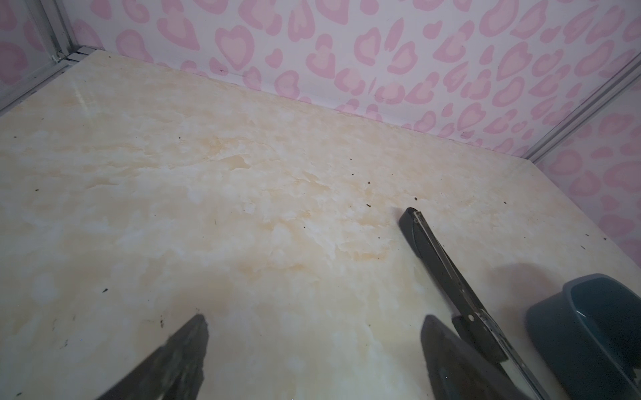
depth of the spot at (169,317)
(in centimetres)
Approximately 19.0 cm.
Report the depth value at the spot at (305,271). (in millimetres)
Around 252 mm.
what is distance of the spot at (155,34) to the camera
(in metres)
The spot at (155,34) sits about 0.420 m away.
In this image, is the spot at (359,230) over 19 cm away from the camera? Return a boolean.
true
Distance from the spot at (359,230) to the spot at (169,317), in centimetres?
Somewhere around 23.0 cm.
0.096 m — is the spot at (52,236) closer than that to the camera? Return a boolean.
false
